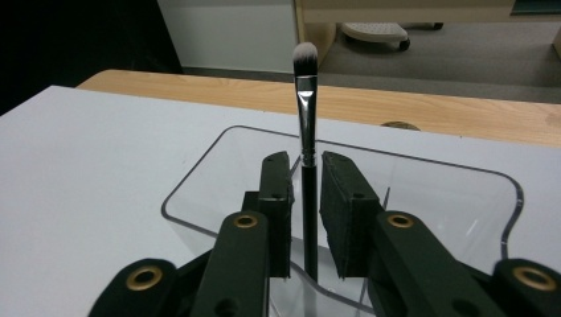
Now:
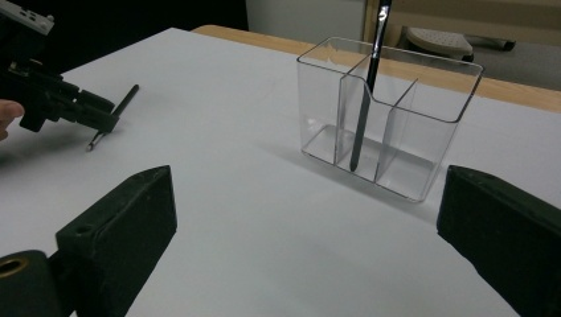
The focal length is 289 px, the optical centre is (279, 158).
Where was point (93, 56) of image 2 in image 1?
out of view
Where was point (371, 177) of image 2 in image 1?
out of view
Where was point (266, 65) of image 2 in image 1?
[174, 129]
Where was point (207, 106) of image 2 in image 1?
[86, 222]
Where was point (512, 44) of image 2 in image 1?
[441, 24]
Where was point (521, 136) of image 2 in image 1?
[534, 198]
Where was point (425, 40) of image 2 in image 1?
[360, 32]
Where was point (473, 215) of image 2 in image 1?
on the gripper
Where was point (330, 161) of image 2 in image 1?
out of view
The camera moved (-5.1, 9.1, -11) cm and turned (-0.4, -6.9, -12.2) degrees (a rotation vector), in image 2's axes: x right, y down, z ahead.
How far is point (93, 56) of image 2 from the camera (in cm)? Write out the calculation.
Match in image 1: out of view, so can't triangulate
Depth by eye ≈ 108.5 cm
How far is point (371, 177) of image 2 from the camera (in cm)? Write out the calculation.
Match in image 1: out of view, so can't triangulate
Depth by eye ≈ 25.9 cm
